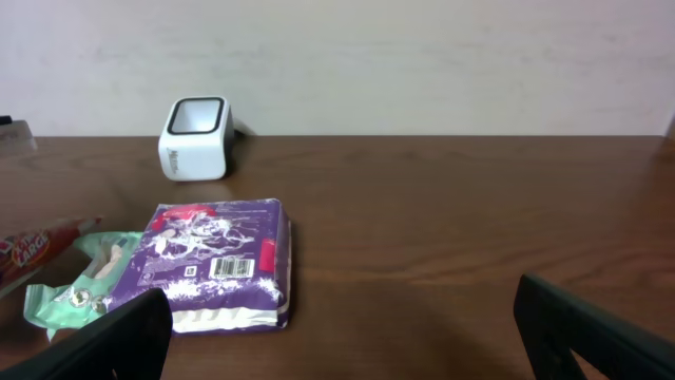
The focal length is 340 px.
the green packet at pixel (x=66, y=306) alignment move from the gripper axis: left by 19.6 cm, then down by 11.0 cm
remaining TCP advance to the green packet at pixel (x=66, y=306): 11.6 cm
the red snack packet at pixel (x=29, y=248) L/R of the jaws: left
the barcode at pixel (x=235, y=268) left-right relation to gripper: left
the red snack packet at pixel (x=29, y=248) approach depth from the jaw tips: 15.6 cm
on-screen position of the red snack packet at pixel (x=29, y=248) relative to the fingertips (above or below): above
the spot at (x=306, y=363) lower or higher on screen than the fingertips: lower
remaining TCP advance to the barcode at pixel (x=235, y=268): 13.4 cm
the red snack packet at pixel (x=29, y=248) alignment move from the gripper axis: left by 24.8 cm, then down by 8.7 cm
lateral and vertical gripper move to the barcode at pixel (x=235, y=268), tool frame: left by 7.4 cm, then down by 8.9 cm
